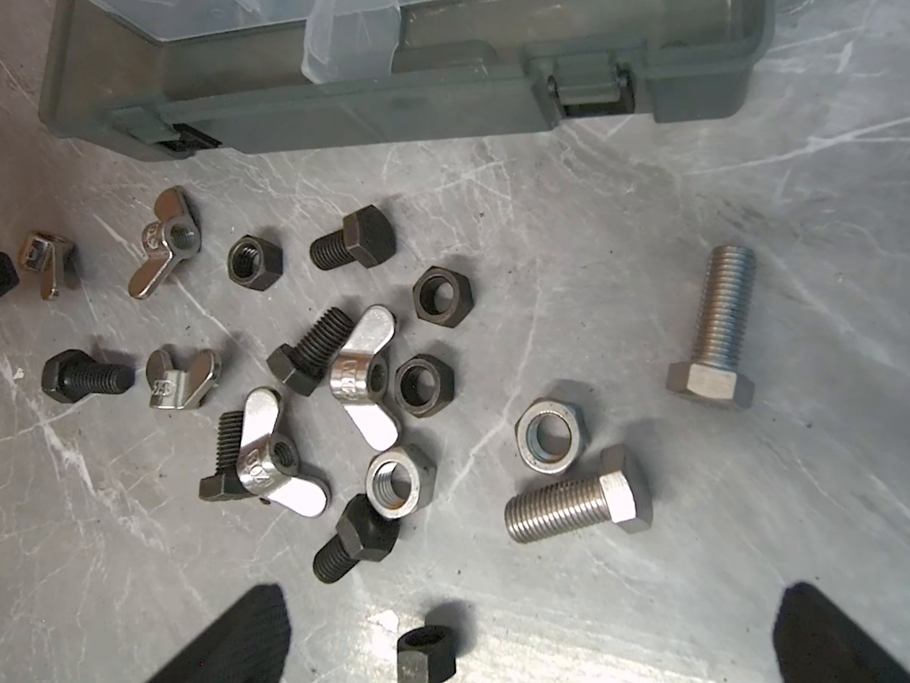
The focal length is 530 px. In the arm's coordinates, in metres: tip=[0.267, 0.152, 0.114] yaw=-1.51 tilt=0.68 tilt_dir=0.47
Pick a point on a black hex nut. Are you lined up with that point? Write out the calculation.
Black hex nut: at (427, 657)
Going straight down, the gripper lands at: (602, 515)
Error right in the image ~ -0.062 m
Error up in the image ~ -0.047 m
Image right, in the arm's axes = (cos(yaw), sin(yaw)) = (cos(-1.51), sin(-1.51)) = (0.061, -0.998)
Image up, in the arm's axes = (-sin(yaw), cos(yaw)) = (0.998, 0.061)
Move = error right * image right + error up * image up = -0.062 * (0.061, -0.998) + (-0.047) * (0.998, 0.061) = (-0.051, 0.059) m
New position = tip + move = (0.267, 0.152) + (-0.051, 0.059) = (0.216, 0.211) m
Length of the move = sqrt((-0.051)**2 + 0.059**2) = 0.078 m
Lined up (within 0.02 m)? 0.078 >= 0.02, so no
